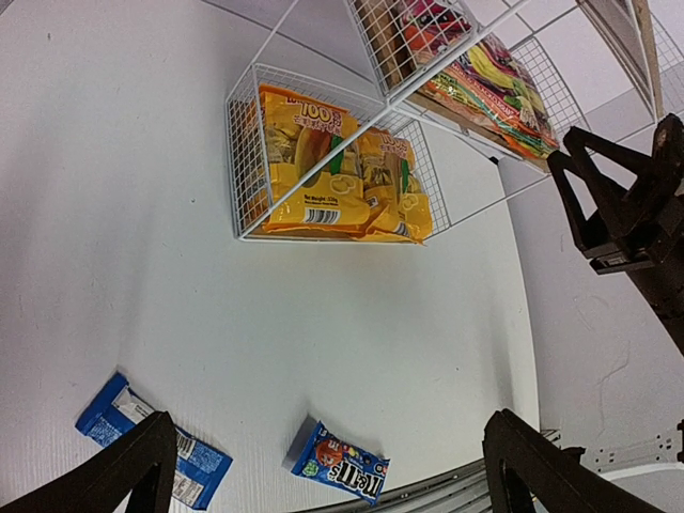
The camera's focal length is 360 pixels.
| fingertips to the blue packet at pixel 331,462 along approach axis | 154 millimeters |
| Fingers up or down in cam image for the blue packet at pixel 331,462 | down |
